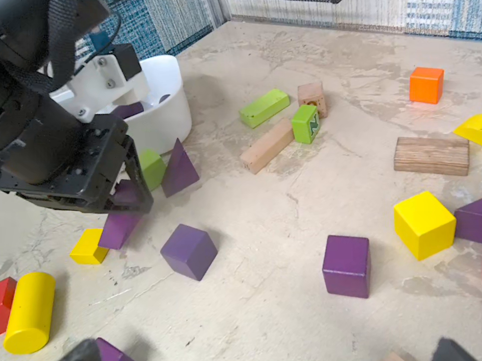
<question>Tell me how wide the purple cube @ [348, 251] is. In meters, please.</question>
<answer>approximately 0.031 m</answer>
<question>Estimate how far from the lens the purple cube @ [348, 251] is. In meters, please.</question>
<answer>approximately 0.237 m</answer>
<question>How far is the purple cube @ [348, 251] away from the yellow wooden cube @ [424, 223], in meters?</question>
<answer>approximately 0.056 m</answer>
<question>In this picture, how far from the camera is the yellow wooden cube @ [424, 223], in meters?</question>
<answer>approximately 0.236 m</answer>
